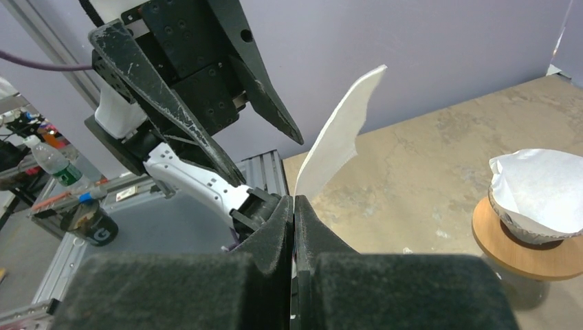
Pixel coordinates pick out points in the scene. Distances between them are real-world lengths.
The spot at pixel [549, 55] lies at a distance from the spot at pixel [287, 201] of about 91.9 cm.
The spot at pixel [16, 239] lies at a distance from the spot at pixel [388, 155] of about 284.4 cm.
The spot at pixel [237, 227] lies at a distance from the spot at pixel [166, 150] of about 18.5 cm.
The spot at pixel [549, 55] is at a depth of 73.2 cm.
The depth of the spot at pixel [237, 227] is 48.5 cm.
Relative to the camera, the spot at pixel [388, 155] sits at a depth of 68.3 cm.
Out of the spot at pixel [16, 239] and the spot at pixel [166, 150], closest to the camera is the spot at pixel [166, 150].
